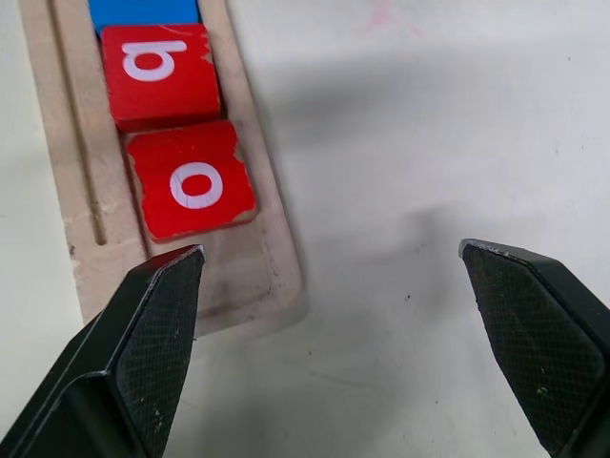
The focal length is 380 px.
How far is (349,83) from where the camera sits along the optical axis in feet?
0.47

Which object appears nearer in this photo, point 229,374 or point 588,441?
point 588,441

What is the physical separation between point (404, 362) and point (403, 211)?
2.04 inches

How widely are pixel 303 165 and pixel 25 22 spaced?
9.6cm

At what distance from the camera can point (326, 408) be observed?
11.6 cm

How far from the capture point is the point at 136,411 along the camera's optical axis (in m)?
0.06

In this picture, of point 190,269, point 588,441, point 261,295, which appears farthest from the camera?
point 261,295

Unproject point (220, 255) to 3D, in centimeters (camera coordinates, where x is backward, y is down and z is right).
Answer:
(-11.2, 0.8, -2.4)

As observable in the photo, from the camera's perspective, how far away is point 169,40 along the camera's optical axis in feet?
0.38

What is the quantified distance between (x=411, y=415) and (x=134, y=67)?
0.14 m

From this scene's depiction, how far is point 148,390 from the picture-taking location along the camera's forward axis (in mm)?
66

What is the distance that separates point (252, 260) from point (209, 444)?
0.05 meters

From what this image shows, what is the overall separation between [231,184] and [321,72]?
0.06m

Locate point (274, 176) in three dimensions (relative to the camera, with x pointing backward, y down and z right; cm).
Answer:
(-12.5, -1.7, -0.9)

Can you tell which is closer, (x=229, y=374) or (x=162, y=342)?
(x=162, y=342)

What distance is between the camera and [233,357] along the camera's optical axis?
11.1 centimetres

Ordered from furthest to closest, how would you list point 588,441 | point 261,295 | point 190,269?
1. point 261,295
2. point 190,269
3. point 588,441

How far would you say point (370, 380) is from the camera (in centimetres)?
12.0

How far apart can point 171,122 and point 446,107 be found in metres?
0.11

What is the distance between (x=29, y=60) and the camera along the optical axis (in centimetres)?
11.4

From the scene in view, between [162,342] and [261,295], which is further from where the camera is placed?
[261,295]

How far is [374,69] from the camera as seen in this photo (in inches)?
5.87

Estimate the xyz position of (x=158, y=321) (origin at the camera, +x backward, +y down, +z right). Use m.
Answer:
(-0.070, 0.017, -0.027)
